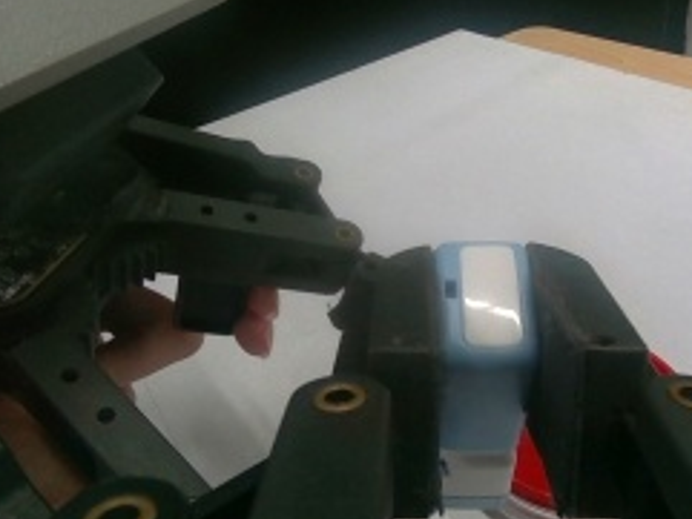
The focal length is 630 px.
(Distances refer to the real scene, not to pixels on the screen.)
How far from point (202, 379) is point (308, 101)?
about 30 cm
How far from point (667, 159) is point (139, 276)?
about 31 cm
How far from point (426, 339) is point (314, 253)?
about 8 cm
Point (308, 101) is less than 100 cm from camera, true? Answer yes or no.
yes
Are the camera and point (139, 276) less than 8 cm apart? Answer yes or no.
no
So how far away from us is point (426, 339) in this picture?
about 7 cm
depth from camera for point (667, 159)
about 34 cm
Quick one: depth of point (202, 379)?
about 28 cm
